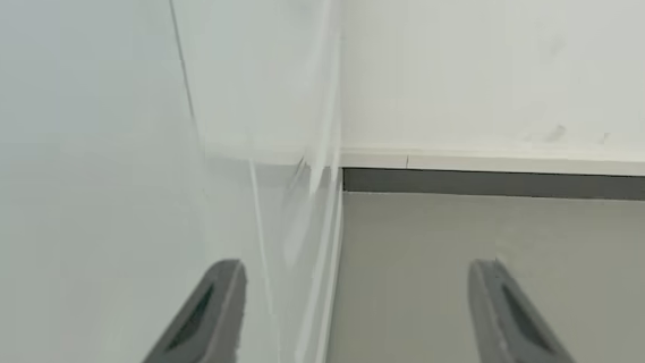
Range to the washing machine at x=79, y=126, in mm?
Approximately 171 mm.
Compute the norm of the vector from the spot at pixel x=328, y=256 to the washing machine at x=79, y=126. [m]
Approximately 0.434 m.
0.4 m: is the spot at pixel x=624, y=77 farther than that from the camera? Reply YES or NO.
YES.
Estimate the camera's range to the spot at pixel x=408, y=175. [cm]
Approximately 86.7 cm.
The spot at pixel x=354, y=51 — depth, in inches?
Approximately 30.7 in.
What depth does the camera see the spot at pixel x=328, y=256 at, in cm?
Approximately 58.8 cm.
